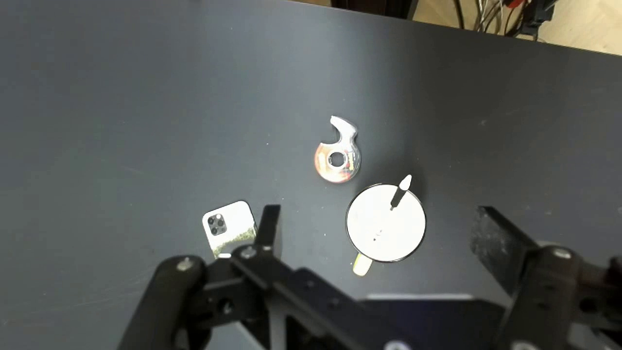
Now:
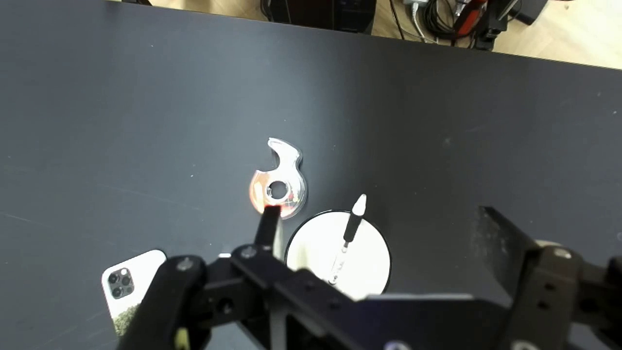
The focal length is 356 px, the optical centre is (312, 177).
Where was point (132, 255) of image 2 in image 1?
[224, 204]
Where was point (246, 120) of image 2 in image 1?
[311, 99]
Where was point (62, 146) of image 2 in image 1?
[164, 116]
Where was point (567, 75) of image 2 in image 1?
[603, 65]
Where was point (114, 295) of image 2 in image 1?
[213, 233]
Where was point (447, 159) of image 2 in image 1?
[481, 138]
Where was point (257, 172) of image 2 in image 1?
[321, 144]
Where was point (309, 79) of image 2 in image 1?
[366, 64]
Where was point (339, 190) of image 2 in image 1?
[388, 161]
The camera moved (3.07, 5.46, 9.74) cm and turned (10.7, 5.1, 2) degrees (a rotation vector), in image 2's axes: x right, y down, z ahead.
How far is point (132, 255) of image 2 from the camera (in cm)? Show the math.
Match in image 1: (224, 204)
Lens distortion: small
Corrected for the turn = (224, 204) rotated by (-10.7, -5.1, -2) degrees = (188, 278)
Shift in x = 188 - 132 = 56 px
Pixels from centre = 188 - 312 = -124 px
Depth = (focal length × move right - pixels from centre × move ahead) / shift = (356 × 3.07 - (-124) × 9.74) / 56 = (1092.92 - (-1207.76)) / 56 = 2300.68 / 56 = 41.1 cm
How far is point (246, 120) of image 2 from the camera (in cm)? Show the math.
Match in image 1: (311, 99)
Lens distortion: small
Corrected for the turn = (311, 99) rotated by (-10.7, -5.1, -2) degrees = (278, 167)
Shift in y = 167 - 120 = 47 px
Pixels from centre = 167 - 177 = -10 px
Depth = (focal length × move down - pixels from centre × move ahead) / shift = (356 × 5.46 - (-10) × 9.74) / 47 = (1943.76 - (-97.4)) / 47 = 2041.16 / 47 = 43.4 cm
